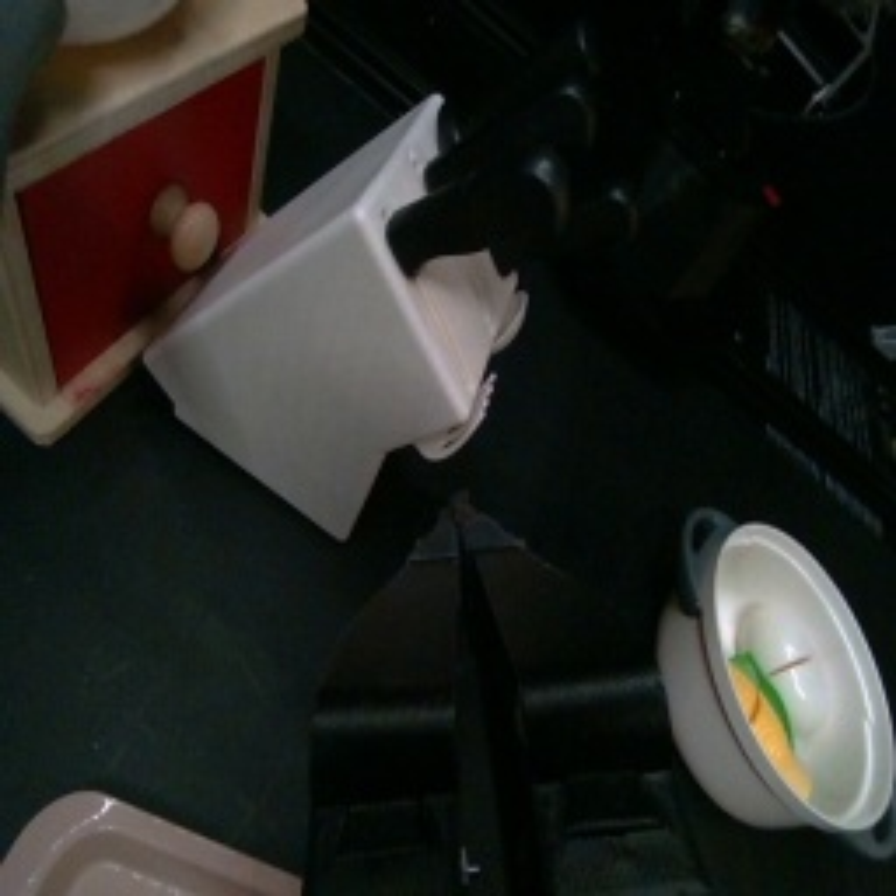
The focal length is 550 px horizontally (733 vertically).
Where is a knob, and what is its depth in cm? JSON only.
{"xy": [190, 232], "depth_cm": 22.8}
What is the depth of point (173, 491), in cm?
24.1
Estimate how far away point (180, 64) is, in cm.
18.9
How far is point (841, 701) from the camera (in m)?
0.292
